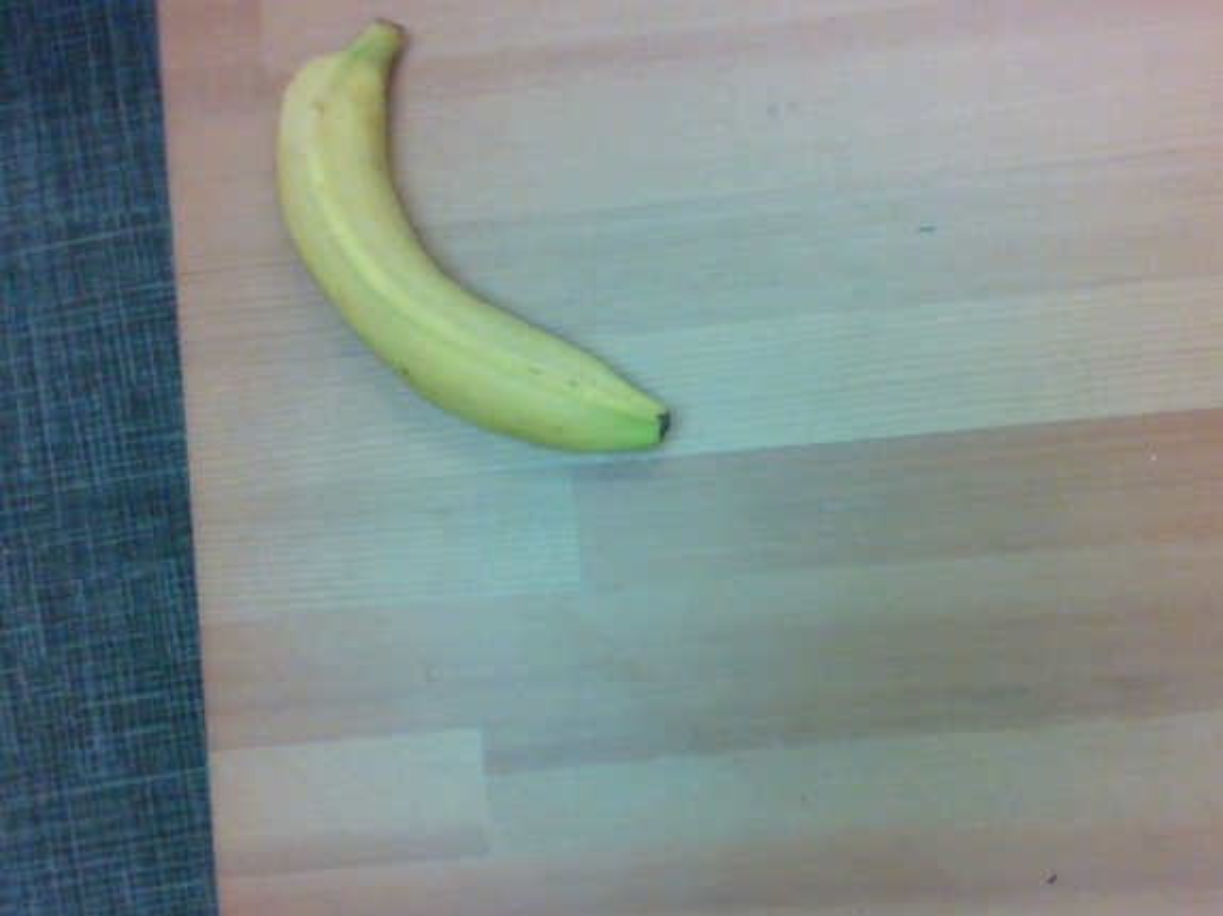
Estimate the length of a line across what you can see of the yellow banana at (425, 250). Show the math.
Physical size ≈ 15.5 cm
Edge pixels: (299, 71), (565, 450)
Size in pixels = √((565 - 299)² + (450 - 71)²) = 463 px
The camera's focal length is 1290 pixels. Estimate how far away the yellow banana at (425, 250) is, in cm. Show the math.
Depth = focal length × physical size / size in pixels = 1290 × 15.5 / 463 = 43.2 cm
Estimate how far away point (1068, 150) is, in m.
0.427
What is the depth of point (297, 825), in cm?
43.7
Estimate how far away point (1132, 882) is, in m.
0.415
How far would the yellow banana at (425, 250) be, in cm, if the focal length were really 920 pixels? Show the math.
Depth = focal length × physical size / size in pixels = 920 × 15.5 / 463 = 30.8 cm
